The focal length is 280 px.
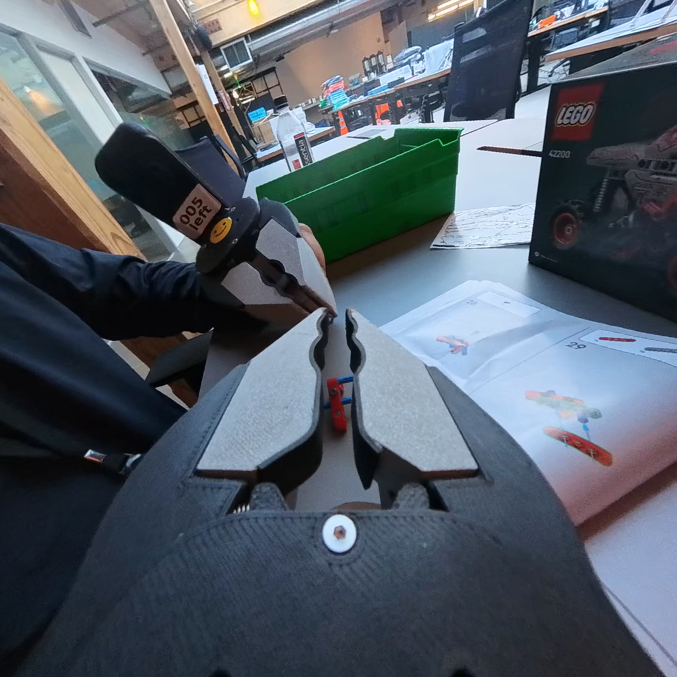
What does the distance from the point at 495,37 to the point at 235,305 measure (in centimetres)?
170.7

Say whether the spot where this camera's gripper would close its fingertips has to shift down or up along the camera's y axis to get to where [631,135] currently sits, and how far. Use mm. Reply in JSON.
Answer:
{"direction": "up", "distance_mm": 107}

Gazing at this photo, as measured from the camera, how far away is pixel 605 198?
0.644 ft

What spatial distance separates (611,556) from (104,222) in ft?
3.771

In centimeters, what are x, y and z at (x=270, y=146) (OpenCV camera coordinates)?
(-79.1, -223.5, 331.2)

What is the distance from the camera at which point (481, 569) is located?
0.150 feet

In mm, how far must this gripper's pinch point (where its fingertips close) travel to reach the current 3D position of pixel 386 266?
239

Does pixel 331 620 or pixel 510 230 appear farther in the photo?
pixel 510 230

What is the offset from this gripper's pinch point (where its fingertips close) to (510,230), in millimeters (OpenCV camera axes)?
(206, -116, 188)

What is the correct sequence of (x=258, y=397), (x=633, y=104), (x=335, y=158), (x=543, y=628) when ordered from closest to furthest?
(x=543, y=628), (x=258, y=397), (x=633, y=104), (x=335, y=158)

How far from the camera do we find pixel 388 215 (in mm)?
398

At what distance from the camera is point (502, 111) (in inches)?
47.37

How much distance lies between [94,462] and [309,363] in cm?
28.2

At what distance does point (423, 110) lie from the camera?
3.093 meters

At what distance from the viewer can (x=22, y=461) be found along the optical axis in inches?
8.63

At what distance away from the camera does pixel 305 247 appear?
0.189m

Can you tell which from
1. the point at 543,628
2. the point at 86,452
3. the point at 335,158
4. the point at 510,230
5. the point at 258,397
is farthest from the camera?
the point at 335,158

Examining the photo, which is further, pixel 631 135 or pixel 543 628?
pixel 631 135

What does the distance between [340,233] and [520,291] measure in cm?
23.7

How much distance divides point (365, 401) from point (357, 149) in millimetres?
561

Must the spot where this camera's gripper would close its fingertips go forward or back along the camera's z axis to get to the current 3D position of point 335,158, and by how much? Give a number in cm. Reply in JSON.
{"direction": "forward", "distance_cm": 36.0}

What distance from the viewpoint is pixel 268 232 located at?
0.687 feet

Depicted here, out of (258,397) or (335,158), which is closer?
(258,397)

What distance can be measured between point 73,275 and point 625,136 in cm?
51.8

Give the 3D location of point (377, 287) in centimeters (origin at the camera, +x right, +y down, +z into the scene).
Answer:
(4.6, -6.0, 33.9)

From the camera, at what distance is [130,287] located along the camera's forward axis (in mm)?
369

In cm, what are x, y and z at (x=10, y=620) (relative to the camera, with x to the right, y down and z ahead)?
(-20.6, 17.7, 17.9)
